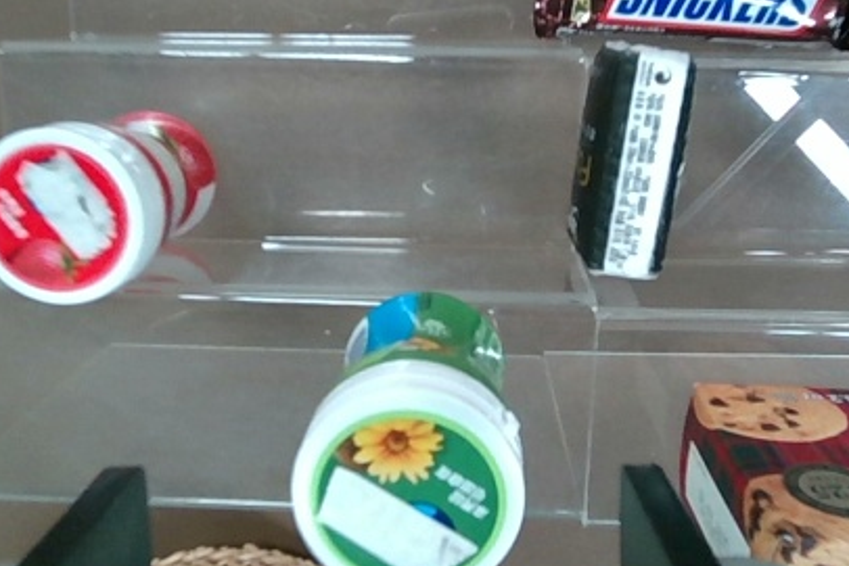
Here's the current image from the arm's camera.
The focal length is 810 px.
Which of the green gum at x=408, y=475 or the red-lidded bottle at x=82, y=207 survives longer if the picture is cropped upward from its bottom? the red-lidded bottle
Suppose a hand presses on the camera-view left side of the red-lidded bottle at x=82, y=207 and shoves it sideways; will the red-lidded bottle at x=82, y=207 go toward the gripper or away from the gripper? toward the gripper
Would it be wrong to say the red-lidded bottle at x=82, y=207 is in the left half of the picture? no
